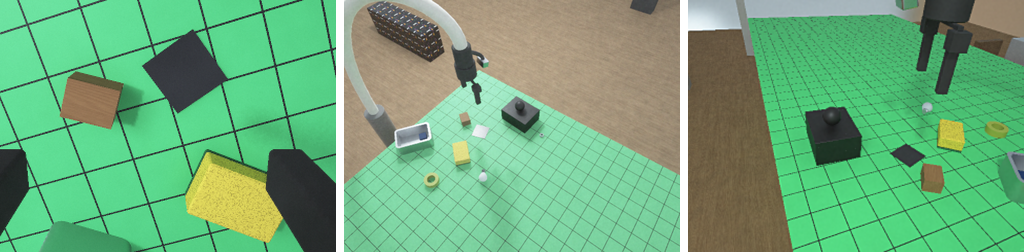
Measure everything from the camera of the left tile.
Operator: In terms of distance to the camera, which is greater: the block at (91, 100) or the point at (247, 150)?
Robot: The point at (247, 150)
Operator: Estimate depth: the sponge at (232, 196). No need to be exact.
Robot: 34 cm
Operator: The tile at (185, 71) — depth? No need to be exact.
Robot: 32 cm
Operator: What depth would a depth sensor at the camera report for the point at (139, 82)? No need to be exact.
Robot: 33 cm
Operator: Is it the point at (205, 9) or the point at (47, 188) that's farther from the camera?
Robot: The point at (47, 188)
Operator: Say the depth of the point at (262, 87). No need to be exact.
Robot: 33 cm
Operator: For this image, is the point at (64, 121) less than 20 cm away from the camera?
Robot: No
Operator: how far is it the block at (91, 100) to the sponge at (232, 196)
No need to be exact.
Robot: 16 cm
